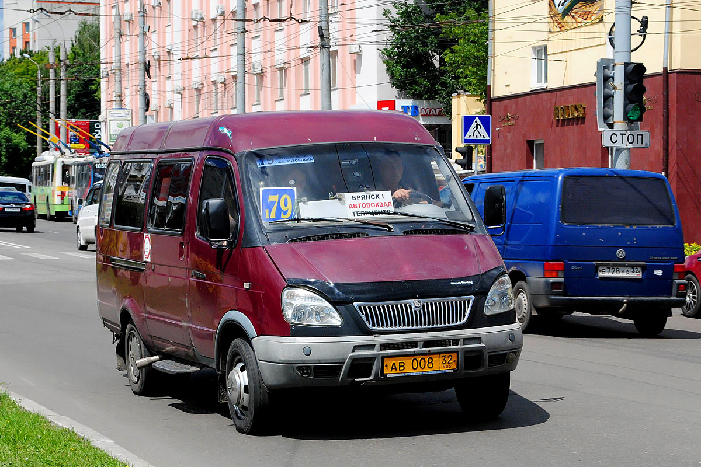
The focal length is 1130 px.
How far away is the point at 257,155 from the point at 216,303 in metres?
1.07

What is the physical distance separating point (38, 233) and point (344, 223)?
37.8m

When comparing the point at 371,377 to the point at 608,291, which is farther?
the point at 608,291

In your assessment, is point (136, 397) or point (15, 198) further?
point (15, 198)

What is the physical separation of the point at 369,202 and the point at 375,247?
1.82ft

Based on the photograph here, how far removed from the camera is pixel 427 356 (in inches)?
281

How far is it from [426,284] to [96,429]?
8.52 feet

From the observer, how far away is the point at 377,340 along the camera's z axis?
7.01 m

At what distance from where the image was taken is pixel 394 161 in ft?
26.6

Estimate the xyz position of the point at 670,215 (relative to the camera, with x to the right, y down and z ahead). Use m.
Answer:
(3.84, -0.22, 13.61)

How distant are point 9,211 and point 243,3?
12.5 m

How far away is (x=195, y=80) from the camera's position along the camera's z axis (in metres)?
62.3

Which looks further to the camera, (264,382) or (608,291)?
(608,291)

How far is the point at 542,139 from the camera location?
3306 cm

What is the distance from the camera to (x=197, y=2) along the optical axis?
6122 cm

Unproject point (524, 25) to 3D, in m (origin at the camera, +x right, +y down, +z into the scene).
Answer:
(5.18, -6.19, 33.78)

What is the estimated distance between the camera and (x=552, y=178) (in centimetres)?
1336

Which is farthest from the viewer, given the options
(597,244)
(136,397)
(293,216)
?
(597,244)

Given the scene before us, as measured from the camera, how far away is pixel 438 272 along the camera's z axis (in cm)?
723

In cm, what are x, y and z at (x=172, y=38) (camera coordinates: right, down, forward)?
(-1035, -1129, 6575)

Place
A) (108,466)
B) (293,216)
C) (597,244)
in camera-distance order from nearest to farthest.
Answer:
(108,466) < (293,216) < (597,244)

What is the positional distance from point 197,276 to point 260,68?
153 feet

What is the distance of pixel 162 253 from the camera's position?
28.9ft
